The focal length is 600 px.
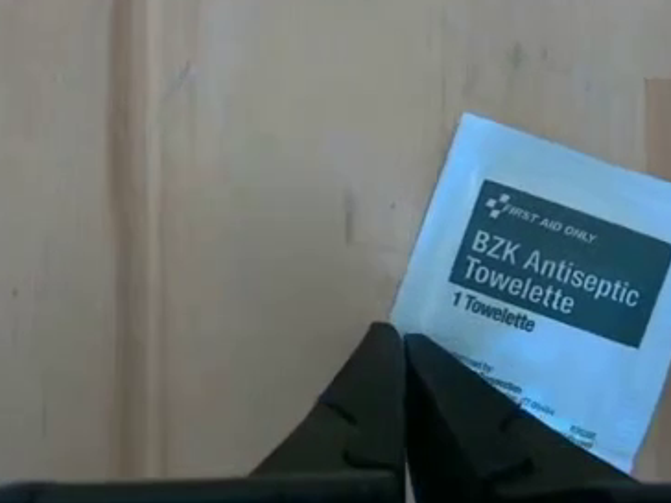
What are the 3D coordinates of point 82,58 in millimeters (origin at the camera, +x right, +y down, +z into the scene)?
(-39, -30, 94)

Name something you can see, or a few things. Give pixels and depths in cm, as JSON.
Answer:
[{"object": "antiseptic towelette packet", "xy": [553, 297], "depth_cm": 9.7}]

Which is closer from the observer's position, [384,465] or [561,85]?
[384,465]

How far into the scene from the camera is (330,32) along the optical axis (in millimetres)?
97

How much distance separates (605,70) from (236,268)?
6.9cm

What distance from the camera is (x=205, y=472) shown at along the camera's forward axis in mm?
96

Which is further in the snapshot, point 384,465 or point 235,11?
point 235,11

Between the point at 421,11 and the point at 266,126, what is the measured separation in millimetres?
31

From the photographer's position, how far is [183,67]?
9.5 centimetres

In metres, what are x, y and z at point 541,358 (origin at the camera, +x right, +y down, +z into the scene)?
(0.034, 0.018, 0.097)

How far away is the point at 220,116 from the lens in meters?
0.096

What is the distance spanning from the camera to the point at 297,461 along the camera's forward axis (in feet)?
0.203

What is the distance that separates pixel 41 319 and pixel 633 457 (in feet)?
0.324

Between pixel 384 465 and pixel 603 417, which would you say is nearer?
pixel 384 465

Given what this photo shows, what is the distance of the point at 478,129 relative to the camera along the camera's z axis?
9.8 centimetres

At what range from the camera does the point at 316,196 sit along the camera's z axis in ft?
0.318

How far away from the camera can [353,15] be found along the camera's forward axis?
9.7 centimetres

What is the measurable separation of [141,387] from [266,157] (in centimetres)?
4.2
